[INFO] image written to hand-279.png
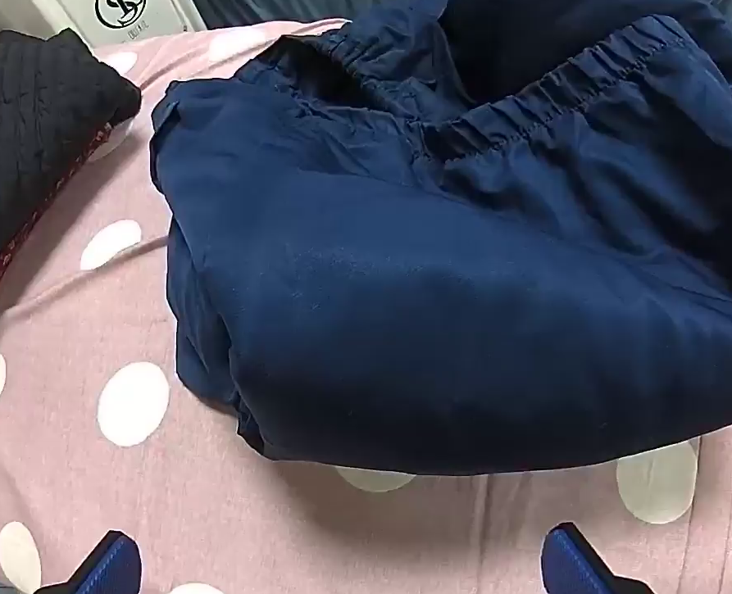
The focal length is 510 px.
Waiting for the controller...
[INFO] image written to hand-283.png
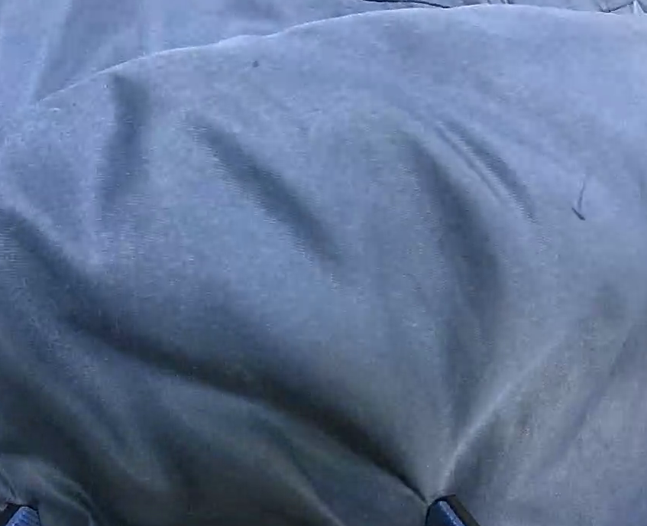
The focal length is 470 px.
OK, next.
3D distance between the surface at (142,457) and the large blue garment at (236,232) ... 5.2cm
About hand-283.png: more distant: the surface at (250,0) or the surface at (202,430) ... The surface at (250,0)
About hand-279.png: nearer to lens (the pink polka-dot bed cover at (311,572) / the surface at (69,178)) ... The pink polka-dot bed cover at (311,572)
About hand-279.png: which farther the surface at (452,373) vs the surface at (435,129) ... The surface at (435,129)
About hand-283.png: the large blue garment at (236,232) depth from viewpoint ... 9.8cm
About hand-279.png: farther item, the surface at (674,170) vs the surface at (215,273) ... The surface at (674,170)
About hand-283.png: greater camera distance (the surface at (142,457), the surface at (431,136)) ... The surface at (431,136)
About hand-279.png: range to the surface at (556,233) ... 32.7cm
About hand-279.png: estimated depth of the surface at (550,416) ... 19.3cm
